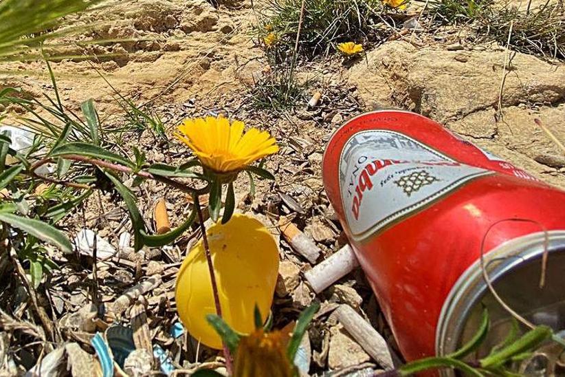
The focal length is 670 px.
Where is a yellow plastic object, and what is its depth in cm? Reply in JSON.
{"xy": [233, 277], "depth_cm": 21.2}
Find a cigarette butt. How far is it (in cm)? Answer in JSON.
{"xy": [365, 336], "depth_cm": 23.2}
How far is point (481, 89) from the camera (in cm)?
33.8
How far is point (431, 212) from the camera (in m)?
0.197
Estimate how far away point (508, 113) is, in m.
0.326
